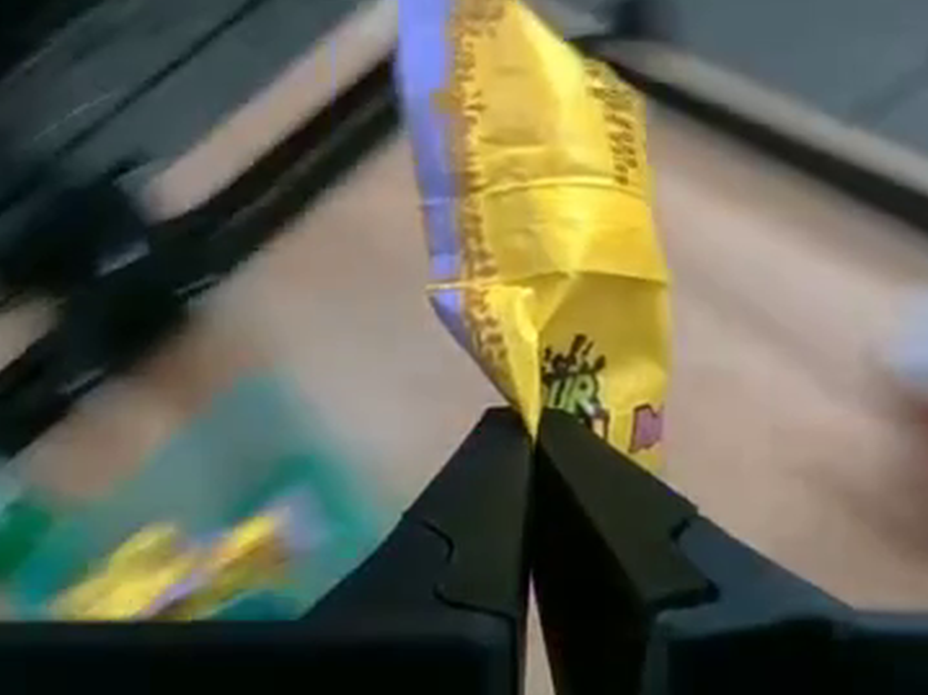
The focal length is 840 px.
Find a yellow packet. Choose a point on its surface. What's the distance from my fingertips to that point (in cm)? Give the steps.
Where the fingertips would meet: pixel (537, 443), depth ≈ 10.9 cm
Yellow packet: pixel (546, 223), depth ≈ 11.0 cm
Ahead = object depth - fingertip depth = 11.0 - 10.9 = 0.1 cm
Right of the fingertips ≈ 0.1 cm
Down from the fingertips ≈ -2.9 cm
Straight-line distance = √(ahead² + right² + down²) = √(0.1² + 0.1² + (-2.9)²) = 2.9 cm
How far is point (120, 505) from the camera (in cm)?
47.7
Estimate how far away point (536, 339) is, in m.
0.11
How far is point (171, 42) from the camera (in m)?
2.95
